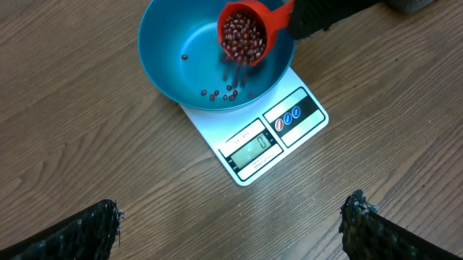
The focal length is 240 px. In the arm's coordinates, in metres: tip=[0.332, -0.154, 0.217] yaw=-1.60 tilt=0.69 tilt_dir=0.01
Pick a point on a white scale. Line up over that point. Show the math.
White scale: at (253, 134)
Spot straight below the gripper: (236, 194)
Error right in the image ≈ 0.022 m
Error up in the image ≈ 0.077 m
Image right, in the arm's axes = (cos(yaw), sin(yaw)) = (cos(-1.60), sin(-1.60)) = (-0.029, -1.000)
Image up, in the arm's axes = (-sin(yaw), cos(yaw)) = (1.000, -0.029)
Move = error right · image right + error up · image up = 0.022 · (-0.029, -1.000) + 0.077 · (1.000, -0.029) = (0.076, -0.024) m
Goal = tip + move = (0.332, -0.154) + (0.076, -0.024) = (0.408, -0.178) m
Length of the move = √(0.076² + (-0.024)²) = 0.080 m
Already lined up (within 0.02 m)? 0.080 ≥ 0.02, so no
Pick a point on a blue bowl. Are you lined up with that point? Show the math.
Blue bowl: at (177, 32)
Spot straight below the gripper: (236, 194)
Error right in the image ≈ -0.076 m
Error up in the image ≈ 0.203 m
Image right, in the arm's axes = (cos(yaw), sin(yaw)) = (cos(-1.60), sin(-1.60)) = (-0.029, -1.000)
Image up, in the arm's axes = (-sin(yaw), cos(yaw)) = (1.000, -0.029)
Move = error right · image right + error up · image up = -0.076 · (-0.029, -1.000) + 0.203 · (1.000, -0.029) = (0.205, 0.070) m
Goal = tip + move = (0.332, -0.154) + (0.205, 0.070) = (0.537, -0.084) m
Length of the move = √(0.205² + 0.070²) = 0.217 m
Lined up (within 0.02 m)? 0.217 ≥ 0.02, so no
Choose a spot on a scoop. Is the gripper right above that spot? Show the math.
Scoop: at (275, 19)
Spot straight below the gripper: (236, 194)
Error right in the image ≈ 0.037 m
Error up in the image ≈ 0.159 m
Image right, in the arm's axes = (cos(yaw), sin(yaw)) = (cos(-1.60), sin(-1.60)) = (-0.029, -1.000)
Image up, in the arm's axes = (-sin(yaw), cos(yaw)) = (1.000, -0.029)
Move = error right · image right + error up · image up = 0.037 · (-0.029, -1.000) + 0.159 · (1.000, -0.029) = (0.158, -0.042) m
Goal = tip + move = (0.332, -0.154) + (0.158, -0.042) = (0.490, -0.196) m
Length of the move = √(0.158² + (-0.042)²) = 0.163 m
Lined up (within 0.02 m)? 0.163 ≥ 0.02, so no
